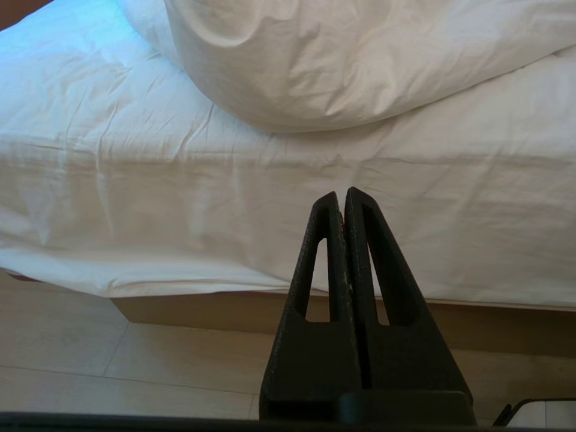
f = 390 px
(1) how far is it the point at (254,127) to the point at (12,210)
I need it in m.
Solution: 0.433
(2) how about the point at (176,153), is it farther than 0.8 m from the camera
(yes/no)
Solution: No
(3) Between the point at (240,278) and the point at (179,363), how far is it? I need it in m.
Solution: 0.385
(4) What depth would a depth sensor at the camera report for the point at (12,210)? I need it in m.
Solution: 0.601
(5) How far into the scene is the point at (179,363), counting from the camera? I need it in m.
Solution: 0.831
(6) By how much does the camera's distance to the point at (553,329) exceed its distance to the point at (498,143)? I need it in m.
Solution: 0.268
